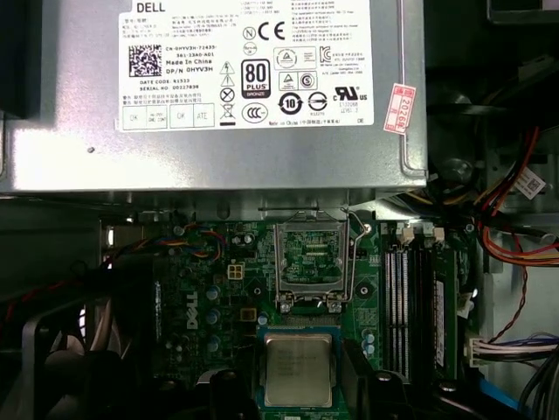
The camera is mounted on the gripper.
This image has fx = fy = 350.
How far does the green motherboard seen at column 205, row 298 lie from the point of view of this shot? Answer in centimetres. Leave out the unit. 24.4
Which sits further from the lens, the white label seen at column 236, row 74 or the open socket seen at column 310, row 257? open socket
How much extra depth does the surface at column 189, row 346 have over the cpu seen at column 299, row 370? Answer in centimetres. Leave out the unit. 9.3
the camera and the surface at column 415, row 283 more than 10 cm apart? Yes
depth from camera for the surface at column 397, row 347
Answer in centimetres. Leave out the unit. 24.0
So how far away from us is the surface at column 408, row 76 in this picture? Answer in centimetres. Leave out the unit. 10.4
